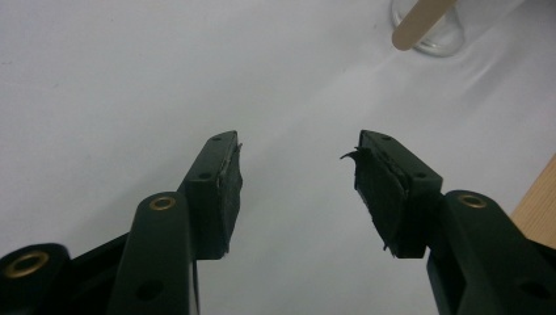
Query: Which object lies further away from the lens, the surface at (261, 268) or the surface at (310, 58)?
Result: the surface at (310, 58)
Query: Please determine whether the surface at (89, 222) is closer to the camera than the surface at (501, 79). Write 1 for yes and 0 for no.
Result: 1
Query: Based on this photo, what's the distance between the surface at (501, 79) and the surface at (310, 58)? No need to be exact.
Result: 175 mm
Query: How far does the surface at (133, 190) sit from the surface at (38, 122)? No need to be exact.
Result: 72 mm
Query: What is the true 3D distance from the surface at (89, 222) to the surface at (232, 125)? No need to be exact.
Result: 101 mm
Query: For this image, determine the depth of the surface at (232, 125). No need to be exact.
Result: 192 mm
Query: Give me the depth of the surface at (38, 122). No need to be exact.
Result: 171 mm
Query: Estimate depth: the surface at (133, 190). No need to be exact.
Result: 169 mm
